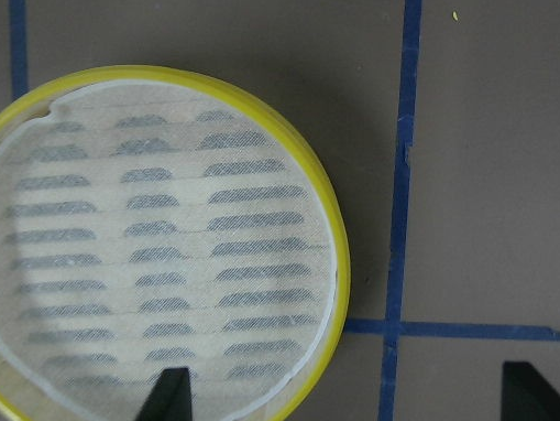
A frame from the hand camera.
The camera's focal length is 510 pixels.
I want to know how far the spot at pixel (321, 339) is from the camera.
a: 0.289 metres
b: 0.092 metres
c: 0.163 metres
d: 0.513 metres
a: 0.289 metres
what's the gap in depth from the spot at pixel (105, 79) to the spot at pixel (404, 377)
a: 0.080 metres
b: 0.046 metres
a: 0.080 metres
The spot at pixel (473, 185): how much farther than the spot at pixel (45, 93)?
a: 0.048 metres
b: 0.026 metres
a: 0.048 metres
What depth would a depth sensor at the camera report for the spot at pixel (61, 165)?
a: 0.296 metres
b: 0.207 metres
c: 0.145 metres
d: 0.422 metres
a: 0.296 metres
